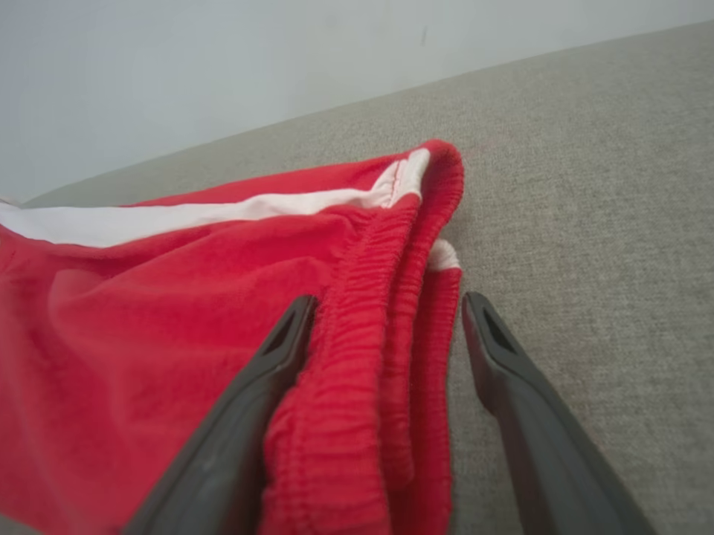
By my estimate, the point at [141, 313] is 157 mm from the camera.
The point at [586, 190] has a depth from the camera of 134 mm.
Looking through the camera, the point at [527, 302] is about 110 mm away.
Of the point at [472, 66] and the point at [666, 236], the more remote from the camera is the point at [472, 66].
Measured point to point, the point at [639, 236] and the point at [666, 236] are 8 mm apart.
The point at [639, 236] lies at roughly 111 mm from the camera.
Measured in 3D, the distance from the point at [472, 66] to the point at [586, 190] is 363 mm.
